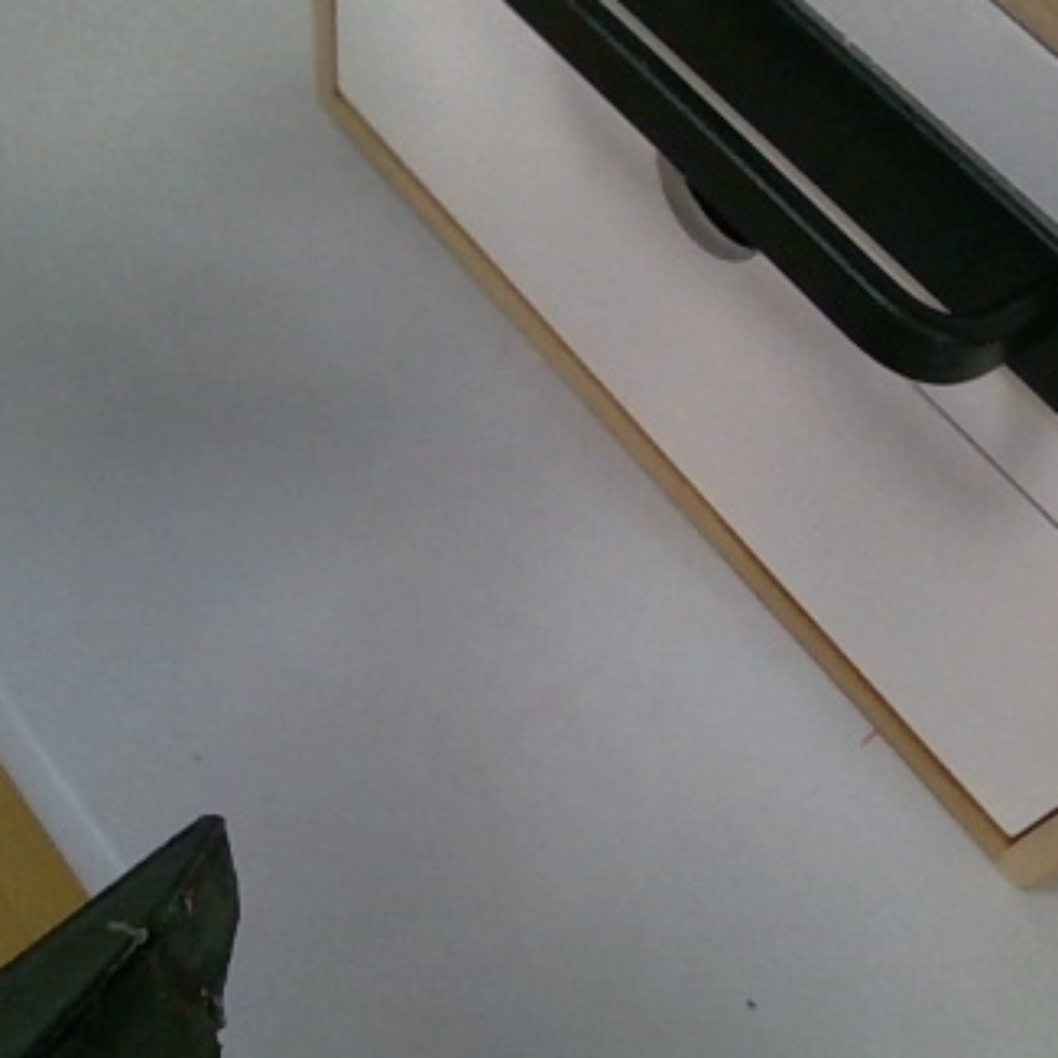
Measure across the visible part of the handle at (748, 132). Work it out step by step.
True span ≈ 4.2 cm
Endpoints: (698, 190), (835, 34)
Span in pixels = √((835 - 698)² + (190 - 34)²) = 208 px
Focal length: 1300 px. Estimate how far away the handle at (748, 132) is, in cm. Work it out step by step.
Depth = focal length × true span / span in pixels = 1300 × 4.2 / 208 = 26.2 cm
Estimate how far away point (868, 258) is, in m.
0.232
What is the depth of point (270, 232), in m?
0.426
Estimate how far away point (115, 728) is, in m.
0.336
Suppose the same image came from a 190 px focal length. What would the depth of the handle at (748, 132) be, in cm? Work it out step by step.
Depth = focal length × true span / span in pixels = 190 × 4.2 / 208 = 3.8 cm
